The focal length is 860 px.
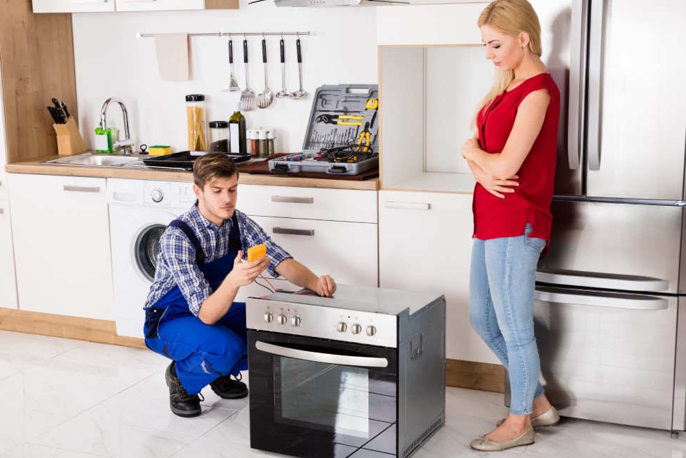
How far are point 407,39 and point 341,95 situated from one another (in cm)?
75

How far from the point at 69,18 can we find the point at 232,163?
1.90 metres

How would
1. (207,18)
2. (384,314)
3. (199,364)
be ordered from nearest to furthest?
(384,314), (199,364), (207,18)

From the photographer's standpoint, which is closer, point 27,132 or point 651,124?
point 651,124

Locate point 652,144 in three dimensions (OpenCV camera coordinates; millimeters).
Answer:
(986, -271, 2723)

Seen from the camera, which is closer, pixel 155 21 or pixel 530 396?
pixel 530 396

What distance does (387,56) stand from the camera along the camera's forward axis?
3.26 metres

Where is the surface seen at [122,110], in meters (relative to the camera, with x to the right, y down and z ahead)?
(-1.11, -0.60, 4.31)

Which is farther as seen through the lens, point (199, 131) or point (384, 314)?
point (199, 131)

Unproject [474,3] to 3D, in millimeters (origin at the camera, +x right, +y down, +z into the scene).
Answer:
(461, -786, 2996)

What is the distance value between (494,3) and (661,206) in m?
0.85

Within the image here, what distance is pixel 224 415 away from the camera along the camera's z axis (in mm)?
3169

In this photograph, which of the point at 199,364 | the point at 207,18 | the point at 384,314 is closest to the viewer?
the point at 384,314

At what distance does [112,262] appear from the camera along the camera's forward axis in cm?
382

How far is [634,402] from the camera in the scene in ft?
9.54

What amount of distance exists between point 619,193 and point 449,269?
716mm

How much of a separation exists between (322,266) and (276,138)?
87cm

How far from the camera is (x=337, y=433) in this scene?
2.71 metres

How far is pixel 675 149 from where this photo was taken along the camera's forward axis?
8.88 feet

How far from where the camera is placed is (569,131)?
9.11 ft

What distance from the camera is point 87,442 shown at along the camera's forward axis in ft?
9.72

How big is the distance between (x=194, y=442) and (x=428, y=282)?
105 cm

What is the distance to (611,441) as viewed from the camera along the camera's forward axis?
113 inches
